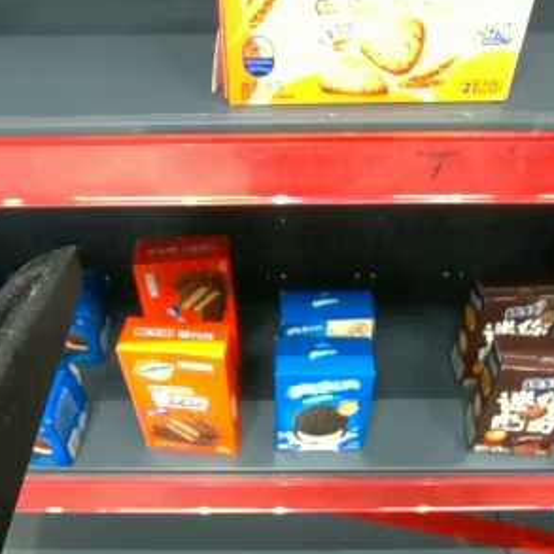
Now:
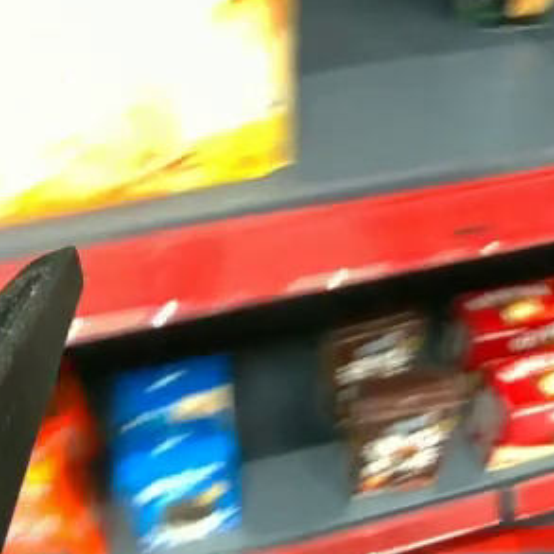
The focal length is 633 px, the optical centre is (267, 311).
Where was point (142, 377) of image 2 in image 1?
[303, 296]
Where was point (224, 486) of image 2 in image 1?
[357, 406]
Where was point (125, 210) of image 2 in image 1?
[373, 111]
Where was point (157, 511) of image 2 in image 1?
[295, 414]
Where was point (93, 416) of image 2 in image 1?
[242, 333]
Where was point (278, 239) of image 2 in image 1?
[497, 154]
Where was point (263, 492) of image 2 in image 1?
[386, 427]
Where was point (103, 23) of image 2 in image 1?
out of view
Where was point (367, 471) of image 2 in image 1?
[495, 423]
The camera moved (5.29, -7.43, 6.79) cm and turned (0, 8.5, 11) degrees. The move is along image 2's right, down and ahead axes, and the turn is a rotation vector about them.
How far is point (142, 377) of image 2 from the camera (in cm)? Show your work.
Match in image 1: (303, 296)
Lens distortion: small
Corrected for the turn = (303, 296) rotated by (0, -8.5, -11) degrees = (206, 298)
Parallax in y = 298 − 377 = -79 px
Pixels from centre = 298 − 311 = -13 px
Depth = (focal length × move down − pixels from centre × move ahead) ÷ parallax = (633 × (-7.43) − (-13) × 6.79) ÷ (-79) = (-4703.19 − (-88.27)) ÷ (-79) = -4614.92 ÷ (-79) = 58.4 cm
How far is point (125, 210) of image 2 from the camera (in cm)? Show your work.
Match in image 1: (373, 111)
Lens distortion: small
Corrected for the turn = (373, 111) rotated by (0, -8.5, -11) degrees = (239, 105)
Parallax in x = 239 − 125 = 114 px
Pixels from centre = 239 − 267 = -28 px
Depth = (focal length × move right − pixels from centre × move ahead) ÷ parallax = (633 × 5.29 − (-28) × 6.79) ÷ 114 = (3348.57 − (-190.12)) ÷ 114 = 3538.69 ÷ 114 = 31.0 cm
